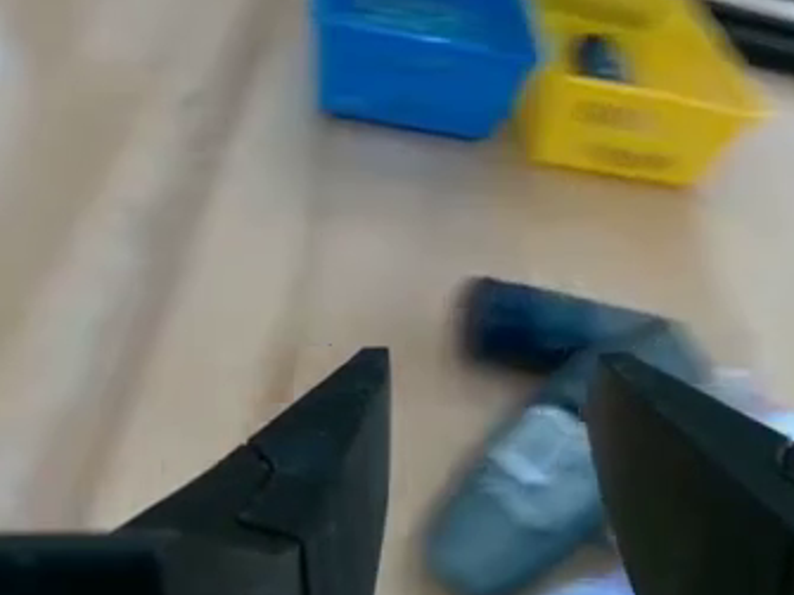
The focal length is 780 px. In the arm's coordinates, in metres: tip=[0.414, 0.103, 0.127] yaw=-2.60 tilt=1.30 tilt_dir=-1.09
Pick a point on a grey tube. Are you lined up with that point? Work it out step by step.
Grey tube: at (515, 491)
Where the gripper would land if it went straight down: below the picture
Offset right in the picture ≈ 0.038 m
Offset up in the picture ≈ 0.057 m
Picture right, in the arm's axes = (cos(yaw), sin(yaw)) = (cos(-2.60), sin(-2.60)) = (-0.857, -0.516)
Picture up, in the arm's axes = (-sin(yaw), cos(yaw)) = (0.516, -0.857)
Move = offset right · picture right + offset up · picture up = 0.038 · (-0.857, -0.516) + 0.057 · (0.516, -0.857) = (-0.003, -0.068) m
Goal = tip + move = (0.414, 0.103) + (-0.003, -0.068) = (0.411, 0.035) m
Distance to move = √((-0.003)² + (-0.068)²) = 0.068 m
Lined up (within 0.02 m)? 0.068 ≥ 0.02, so no
